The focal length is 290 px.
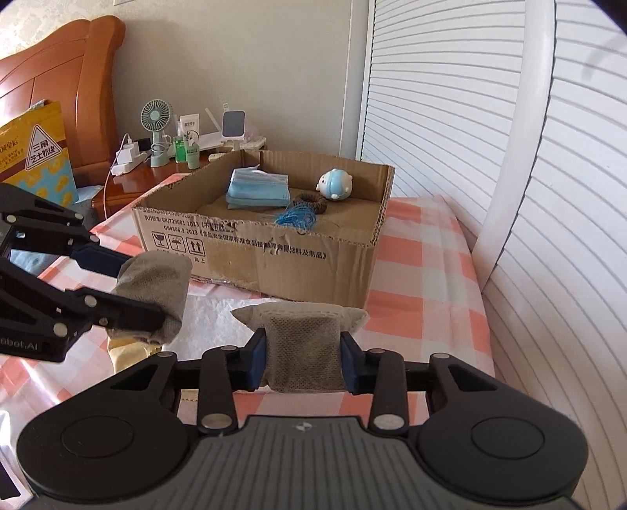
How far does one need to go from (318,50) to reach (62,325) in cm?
104.7

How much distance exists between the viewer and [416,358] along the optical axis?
0.22 metres

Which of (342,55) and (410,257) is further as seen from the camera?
(342,55)

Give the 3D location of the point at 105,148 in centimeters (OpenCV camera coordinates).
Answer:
(-61.8, -37.9, 70.3)

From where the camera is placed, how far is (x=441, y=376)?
73 millimetres

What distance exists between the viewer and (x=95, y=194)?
27.27 inches

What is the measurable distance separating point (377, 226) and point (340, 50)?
2.951 ft

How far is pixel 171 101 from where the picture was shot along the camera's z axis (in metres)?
0.83

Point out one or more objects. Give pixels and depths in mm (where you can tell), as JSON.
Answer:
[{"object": "brown hair tie", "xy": [312, 202]}, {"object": "yellow cloth", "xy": [125, 351], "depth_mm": 208}, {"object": "nightstand", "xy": [129, 188], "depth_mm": 651}, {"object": "checked bedspread", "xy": [423, 275], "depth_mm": 311}, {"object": "fan", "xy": [157, 133], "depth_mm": 737}, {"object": "blue plush toy", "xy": [335, 184], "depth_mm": 398}]

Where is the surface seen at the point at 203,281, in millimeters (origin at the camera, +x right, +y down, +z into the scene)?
(-104, 12, 295)

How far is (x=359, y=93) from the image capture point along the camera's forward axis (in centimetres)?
87.5

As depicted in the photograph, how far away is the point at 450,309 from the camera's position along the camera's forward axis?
0.27 meters

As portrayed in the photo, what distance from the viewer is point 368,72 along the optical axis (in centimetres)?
79.2

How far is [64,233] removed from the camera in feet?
0.45

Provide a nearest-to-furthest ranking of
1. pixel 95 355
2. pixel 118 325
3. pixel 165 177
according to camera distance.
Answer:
pixel 118 325 < pixel 95 355 < pixel 165 177

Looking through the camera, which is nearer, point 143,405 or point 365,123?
point 143,405

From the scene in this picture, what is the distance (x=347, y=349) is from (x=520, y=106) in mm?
341

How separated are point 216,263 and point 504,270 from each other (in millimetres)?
338
